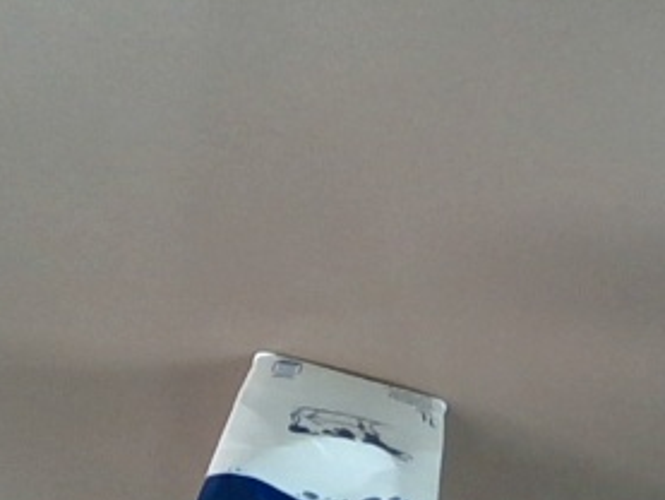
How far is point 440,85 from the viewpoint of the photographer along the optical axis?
12.82 inches

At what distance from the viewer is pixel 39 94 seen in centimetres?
34.0

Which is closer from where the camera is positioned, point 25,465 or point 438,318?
point 438,318

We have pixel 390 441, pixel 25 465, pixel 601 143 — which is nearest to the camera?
pixel 390 441

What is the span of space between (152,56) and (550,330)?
171mm

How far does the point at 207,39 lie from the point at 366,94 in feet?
0.187

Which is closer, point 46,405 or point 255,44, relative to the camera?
point 255,44

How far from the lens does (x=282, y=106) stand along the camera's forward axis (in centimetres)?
33.2

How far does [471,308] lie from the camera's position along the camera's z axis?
341 mm

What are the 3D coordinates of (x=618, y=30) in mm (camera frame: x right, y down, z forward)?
(95, -72, 316)

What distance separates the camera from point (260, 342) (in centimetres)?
35.3

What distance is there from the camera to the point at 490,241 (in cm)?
33.5

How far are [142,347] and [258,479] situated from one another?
0.122 meters

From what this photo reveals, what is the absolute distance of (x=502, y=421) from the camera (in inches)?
13.75

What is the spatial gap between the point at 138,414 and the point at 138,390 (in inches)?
0.40

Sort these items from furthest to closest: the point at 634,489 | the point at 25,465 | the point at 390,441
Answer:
the point at 25,465
the point at 634,489
the point at 390,441

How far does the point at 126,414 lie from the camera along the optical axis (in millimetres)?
364

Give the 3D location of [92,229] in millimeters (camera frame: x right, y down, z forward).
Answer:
(-88, -7, 348)

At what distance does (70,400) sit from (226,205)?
10.1 cm

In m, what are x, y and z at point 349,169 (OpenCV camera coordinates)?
(0.006, -0.027, 0.335)

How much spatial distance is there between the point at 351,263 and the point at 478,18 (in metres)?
0.094

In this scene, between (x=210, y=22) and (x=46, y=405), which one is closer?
(x=210, y=22)

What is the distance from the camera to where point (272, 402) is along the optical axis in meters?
0.299
